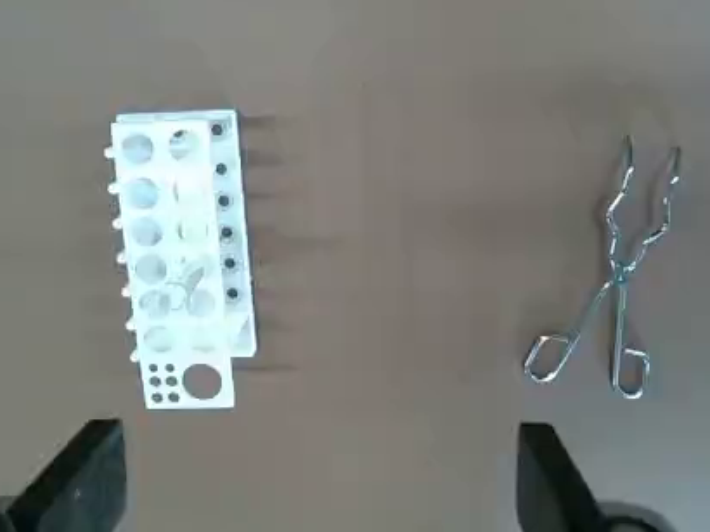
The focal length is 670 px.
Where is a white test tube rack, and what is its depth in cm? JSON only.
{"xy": [184, 257], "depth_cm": 49.4}
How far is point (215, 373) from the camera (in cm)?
52.2
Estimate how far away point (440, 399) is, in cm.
61.8
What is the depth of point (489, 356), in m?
0.605
